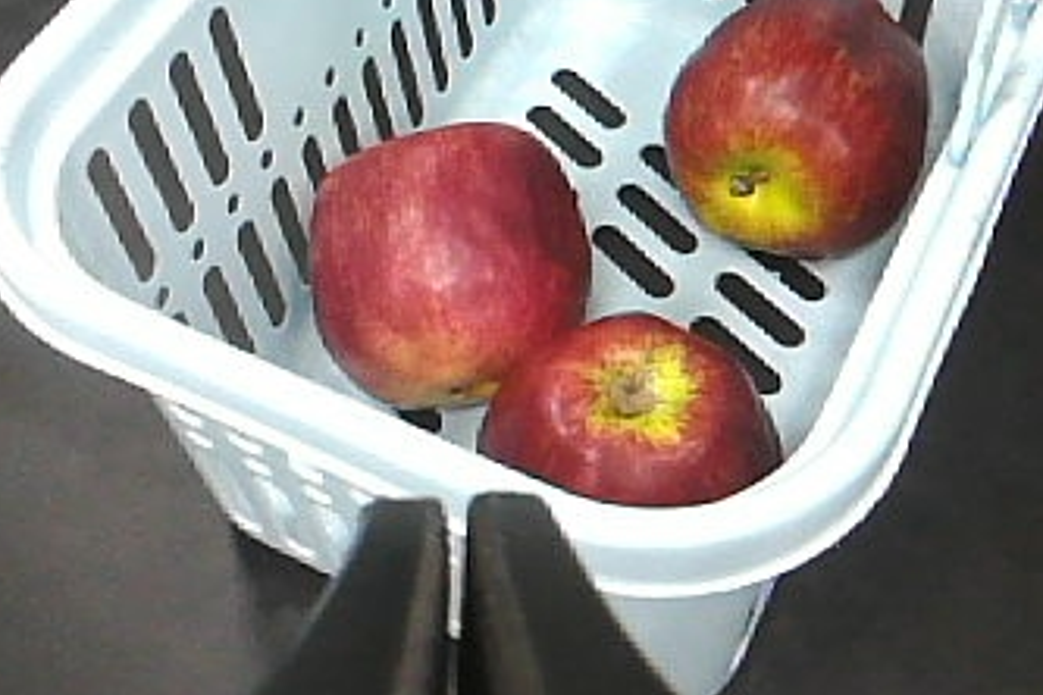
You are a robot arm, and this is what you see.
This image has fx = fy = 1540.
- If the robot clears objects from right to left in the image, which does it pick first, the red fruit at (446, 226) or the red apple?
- the red apple
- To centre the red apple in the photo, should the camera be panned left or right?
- right
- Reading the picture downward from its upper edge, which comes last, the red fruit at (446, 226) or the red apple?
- the red fruit
